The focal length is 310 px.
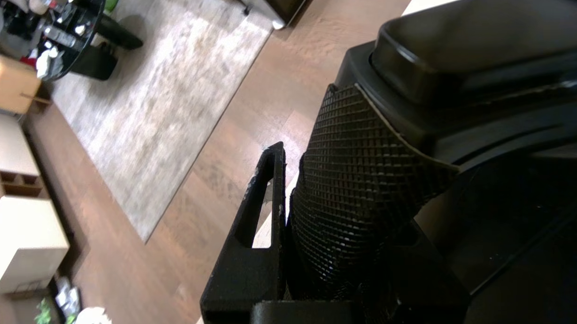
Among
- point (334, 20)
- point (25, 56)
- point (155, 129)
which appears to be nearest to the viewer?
point (334, 20)

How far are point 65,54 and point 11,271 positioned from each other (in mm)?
1534

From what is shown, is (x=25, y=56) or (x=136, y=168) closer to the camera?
(x=136, y=168)

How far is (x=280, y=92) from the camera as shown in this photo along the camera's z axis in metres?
1.660

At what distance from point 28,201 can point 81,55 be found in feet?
4.075

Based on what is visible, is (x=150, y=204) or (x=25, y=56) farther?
(x=25, y=56)

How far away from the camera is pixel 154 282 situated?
6.087ft

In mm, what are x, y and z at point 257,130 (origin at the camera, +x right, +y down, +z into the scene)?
(-175, -174, 1687)

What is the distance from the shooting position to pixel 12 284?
207.1 cm

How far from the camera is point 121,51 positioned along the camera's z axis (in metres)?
2.628

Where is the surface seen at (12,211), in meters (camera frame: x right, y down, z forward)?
(-2.012, 0.360, 2.191)

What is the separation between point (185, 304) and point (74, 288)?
3.833 feet

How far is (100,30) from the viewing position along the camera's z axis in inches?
90.49

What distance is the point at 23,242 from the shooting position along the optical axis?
2.032 meters

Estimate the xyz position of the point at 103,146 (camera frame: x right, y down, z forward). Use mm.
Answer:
(-1510, -130, 2460)

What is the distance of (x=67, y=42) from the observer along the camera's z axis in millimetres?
2068

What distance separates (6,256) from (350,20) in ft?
8.584

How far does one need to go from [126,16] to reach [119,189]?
1.596 metres

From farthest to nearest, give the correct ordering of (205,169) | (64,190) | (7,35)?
1. (7,35)
2. (64,190)
3. (205,169)

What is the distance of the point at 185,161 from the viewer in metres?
1.932

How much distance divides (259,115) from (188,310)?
1164 mm

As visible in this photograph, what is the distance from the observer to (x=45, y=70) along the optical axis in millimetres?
2186

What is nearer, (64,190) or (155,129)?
(155,129)
